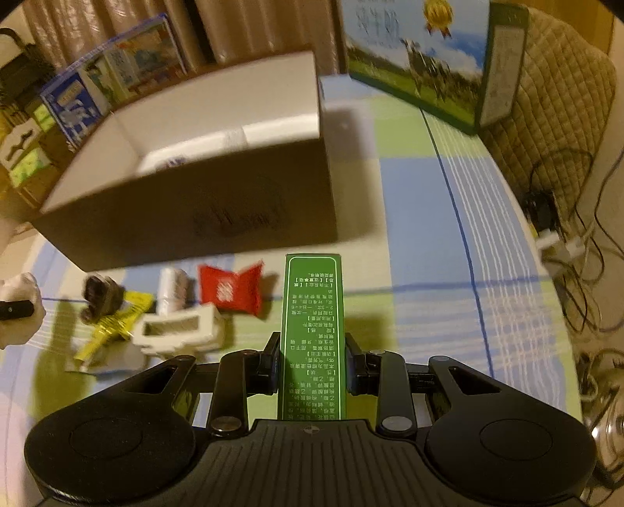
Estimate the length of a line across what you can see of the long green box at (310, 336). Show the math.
True size ≈ 2.7 cm
Edge pixels: (280, 336), (344, 337)
Size in pixels = √((344 - 280)² + (337 - 336)²) = 64 px
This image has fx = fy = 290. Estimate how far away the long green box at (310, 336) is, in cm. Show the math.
Distance = focal length · true size / size in pixels = 290 · 2.7 / 64 = 12.2 cm
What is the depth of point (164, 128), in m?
0.39
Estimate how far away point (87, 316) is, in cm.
23.2
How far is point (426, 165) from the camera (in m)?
0.31
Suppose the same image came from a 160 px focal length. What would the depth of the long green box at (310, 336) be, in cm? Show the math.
Distance = focal length · true size / size in pixels = 160 · 2.7 / 64 = 6.8 cm
